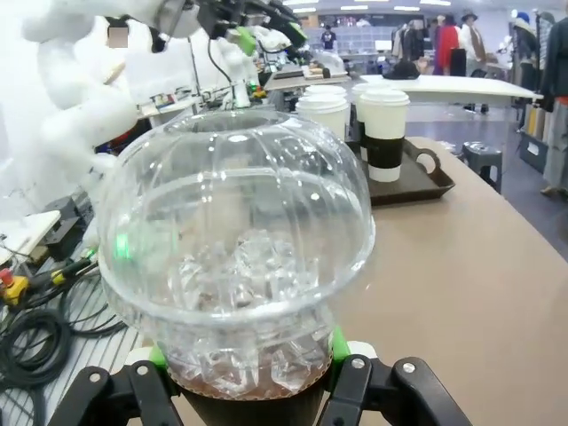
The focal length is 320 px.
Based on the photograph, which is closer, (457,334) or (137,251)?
(137,251)

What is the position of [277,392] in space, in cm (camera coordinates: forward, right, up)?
(9.4, -0.2, -5.6)

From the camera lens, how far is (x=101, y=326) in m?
0.550

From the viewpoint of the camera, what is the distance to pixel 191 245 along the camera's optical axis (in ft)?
0.293

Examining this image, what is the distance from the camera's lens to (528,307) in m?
0.298

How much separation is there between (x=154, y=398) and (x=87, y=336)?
1.998ft

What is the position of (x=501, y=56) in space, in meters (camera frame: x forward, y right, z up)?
(4.210, 3.844, 2.908)

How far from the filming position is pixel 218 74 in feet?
7.778

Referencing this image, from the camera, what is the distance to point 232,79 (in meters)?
2.148

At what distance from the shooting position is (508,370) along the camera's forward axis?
0.792 feet

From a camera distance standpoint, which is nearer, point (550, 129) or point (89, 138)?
point (89, 138)

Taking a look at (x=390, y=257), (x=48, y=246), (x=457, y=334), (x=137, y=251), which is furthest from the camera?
(x=48, y=246)

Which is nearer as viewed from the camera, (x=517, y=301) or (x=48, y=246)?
(x=517, y=301)

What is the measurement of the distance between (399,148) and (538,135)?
3073mm

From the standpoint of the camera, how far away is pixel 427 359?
28.0 centimetres

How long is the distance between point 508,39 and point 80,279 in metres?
6.487

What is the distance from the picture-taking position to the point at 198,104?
2.437 metres

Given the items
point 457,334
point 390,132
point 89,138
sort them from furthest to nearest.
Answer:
point 89,138, point 390,132, point 457,334

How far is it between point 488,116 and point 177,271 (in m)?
5.449

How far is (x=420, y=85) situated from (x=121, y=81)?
192.6 centimetres

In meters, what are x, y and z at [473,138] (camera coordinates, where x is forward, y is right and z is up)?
(3.338, 2.288, 1.003)

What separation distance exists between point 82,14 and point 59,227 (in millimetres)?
642

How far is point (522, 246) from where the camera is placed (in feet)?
1.280
